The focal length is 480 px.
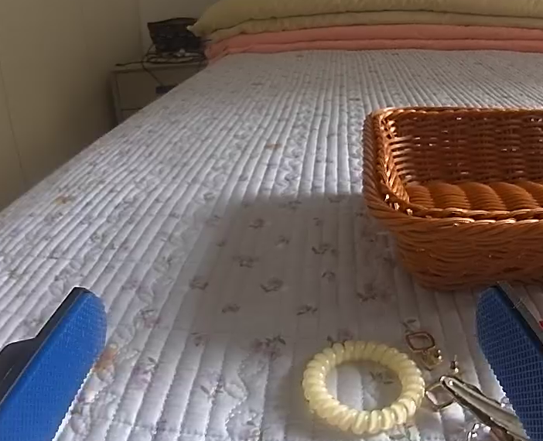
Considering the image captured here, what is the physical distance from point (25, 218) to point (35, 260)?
8.4 centimetres

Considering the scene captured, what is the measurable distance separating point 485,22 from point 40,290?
1152mm

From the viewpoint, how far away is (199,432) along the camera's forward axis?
0.190m

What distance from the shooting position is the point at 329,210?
361 mm

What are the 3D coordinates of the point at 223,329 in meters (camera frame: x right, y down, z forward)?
(-0.026, 0.059, 0.249)

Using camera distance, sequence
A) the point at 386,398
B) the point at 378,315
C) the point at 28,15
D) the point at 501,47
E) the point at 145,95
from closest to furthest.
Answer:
the point at 386,398 → the point at 378,315 → the point at 501,47 → the point at 28,15 → the point at 145,95

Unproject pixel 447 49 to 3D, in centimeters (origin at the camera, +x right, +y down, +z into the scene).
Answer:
(43.5, -41.5, 106.3)

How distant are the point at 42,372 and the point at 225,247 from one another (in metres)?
0.240

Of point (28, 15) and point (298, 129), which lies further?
point (28, 15)

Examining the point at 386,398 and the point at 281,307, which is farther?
the point at 281,307

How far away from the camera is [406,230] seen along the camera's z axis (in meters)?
0.218

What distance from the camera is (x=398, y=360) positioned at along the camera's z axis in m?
0.212

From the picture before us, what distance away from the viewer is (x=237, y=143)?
0.517 m

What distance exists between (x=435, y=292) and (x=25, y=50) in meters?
1.398

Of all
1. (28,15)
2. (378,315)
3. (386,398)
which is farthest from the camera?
(28,15)

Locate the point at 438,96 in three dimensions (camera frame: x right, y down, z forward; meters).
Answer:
(0.246, -0.179, 0.655)

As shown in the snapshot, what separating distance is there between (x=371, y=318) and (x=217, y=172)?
242 millimetres

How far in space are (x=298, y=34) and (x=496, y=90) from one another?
585 millimetres

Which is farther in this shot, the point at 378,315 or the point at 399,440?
the point at 378,315

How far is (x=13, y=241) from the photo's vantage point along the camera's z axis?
350mm

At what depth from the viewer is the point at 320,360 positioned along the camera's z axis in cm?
21.6

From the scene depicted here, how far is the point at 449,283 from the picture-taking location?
252 millimetres

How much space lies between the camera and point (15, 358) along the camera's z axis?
0.084 metres
